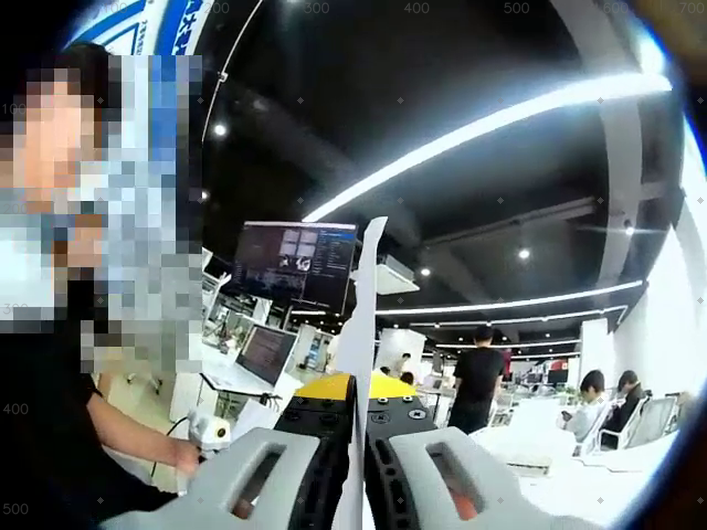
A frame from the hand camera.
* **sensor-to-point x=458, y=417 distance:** 160 cm
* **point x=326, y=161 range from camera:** 244 cm
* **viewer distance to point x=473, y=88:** 129 cm
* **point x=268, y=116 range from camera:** 199 cm
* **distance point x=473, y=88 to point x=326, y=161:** 175 cm
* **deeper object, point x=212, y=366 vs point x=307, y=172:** Point x=307, y=172
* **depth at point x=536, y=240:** 238 cm
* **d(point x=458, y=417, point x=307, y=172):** 309 cm
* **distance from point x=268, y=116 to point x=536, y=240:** 358 cm
